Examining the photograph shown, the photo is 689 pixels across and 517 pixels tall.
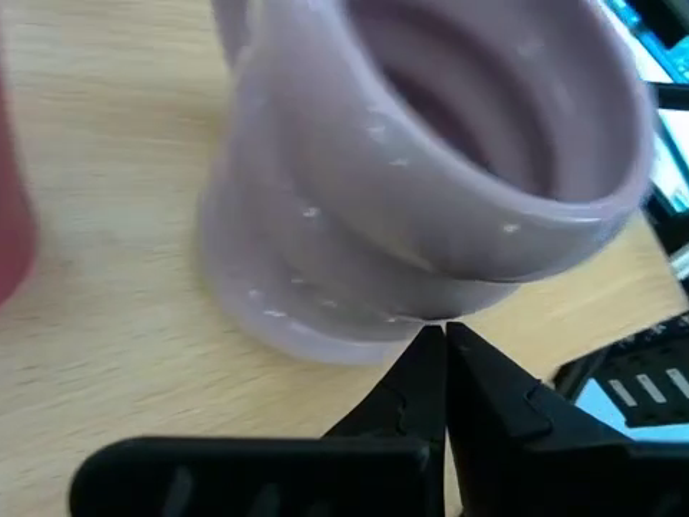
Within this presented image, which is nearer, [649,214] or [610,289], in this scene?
[610,289]

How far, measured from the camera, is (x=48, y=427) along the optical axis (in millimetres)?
124

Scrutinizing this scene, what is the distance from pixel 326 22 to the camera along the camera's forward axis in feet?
0.219

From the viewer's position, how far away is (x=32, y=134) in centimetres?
15.0

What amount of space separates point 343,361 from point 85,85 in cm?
12.6

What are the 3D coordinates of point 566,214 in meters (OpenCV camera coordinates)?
(0.035, -0.007, 0.071)

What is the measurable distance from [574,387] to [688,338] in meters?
0.255

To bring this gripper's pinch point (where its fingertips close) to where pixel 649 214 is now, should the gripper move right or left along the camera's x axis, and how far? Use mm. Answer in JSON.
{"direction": "right", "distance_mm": 333}

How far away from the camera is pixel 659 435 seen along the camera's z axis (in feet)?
2.016

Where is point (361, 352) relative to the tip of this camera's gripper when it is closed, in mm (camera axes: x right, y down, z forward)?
(-15, 10, 42)

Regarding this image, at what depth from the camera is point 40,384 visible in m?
0.126

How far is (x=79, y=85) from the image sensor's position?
163 millimetres

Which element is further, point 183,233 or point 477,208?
point 183,233

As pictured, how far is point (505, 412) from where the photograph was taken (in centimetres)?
6.2

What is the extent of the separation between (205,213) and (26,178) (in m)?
0.051

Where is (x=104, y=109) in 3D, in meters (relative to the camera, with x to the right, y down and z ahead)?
(-0.080, -0.050, 0.162)

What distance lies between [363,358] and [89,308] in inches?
3.25

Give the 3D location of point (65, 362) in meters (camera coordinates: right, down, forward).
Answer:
(-0.074, 0.028, 0.130)

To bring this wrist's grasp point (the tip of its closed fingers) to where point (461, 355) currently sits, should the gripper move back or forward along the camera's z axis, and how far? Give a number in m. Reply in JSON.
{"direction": "back", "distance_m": 0.024}

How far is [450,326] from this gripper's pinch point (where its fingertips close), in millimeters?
9

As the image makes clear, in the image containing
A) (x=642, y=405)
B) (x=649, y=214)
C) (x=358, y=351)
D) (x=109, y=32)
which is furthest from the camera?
(x=642, y=405)

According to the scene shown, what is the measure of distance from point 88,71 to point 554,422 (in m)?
0.178

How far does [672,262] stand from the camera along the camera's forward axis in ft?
1.451

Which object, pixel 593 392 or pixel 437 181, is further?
pixel 593 392

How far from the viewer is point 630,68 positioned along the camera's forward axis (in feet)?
0.301

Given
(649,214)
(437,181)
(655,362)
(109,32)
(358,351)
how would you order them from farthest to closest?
(655,362)
(649,214)
(109,32)
(358,351)
(437,181)
